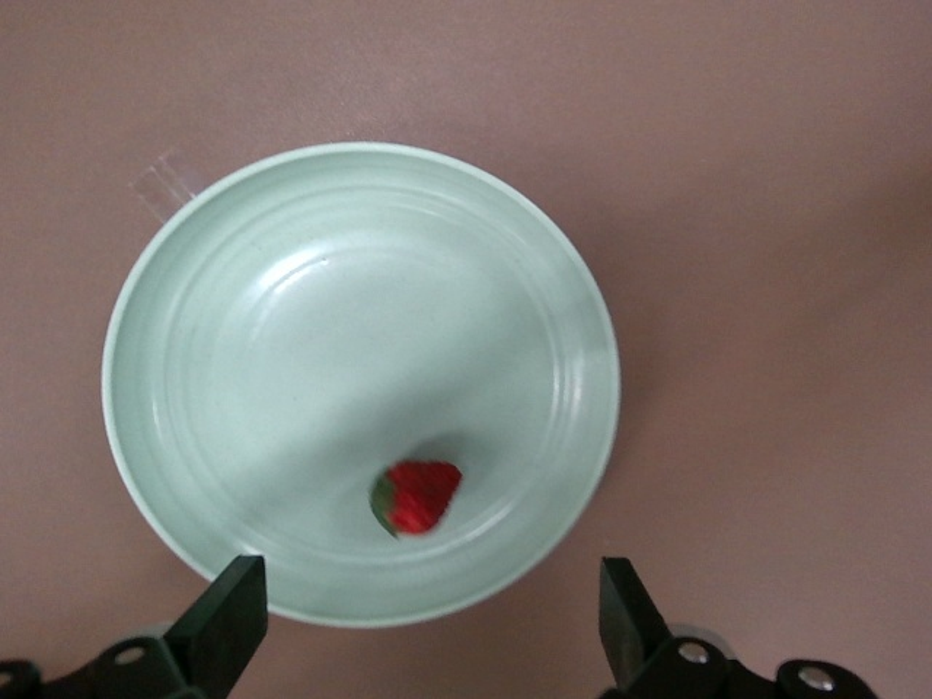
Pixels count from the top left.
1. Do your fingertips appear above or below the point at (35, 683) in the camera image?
The fingertips appear above the point at (35, 683) in the camera image.
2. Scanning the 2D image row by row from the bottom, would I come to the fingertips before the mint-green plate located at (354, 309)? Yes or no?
Yes.
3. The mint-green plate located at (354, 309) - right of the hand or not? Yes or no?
No
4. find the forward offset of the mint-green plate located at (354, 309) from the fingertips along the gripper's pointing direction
The mint-green plate located at (354, 309) lies ahead of the gripper tips, along the gripper axis, by 7.3 cm.
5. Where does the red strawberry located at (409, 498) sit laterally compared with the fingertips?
The arm's lateral step to align the jaws with the red strawberry located at (409, 498) is 1.4 cm to the left.
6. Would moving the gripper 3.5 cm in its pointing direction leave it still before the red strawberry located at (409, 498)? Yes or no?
Yes
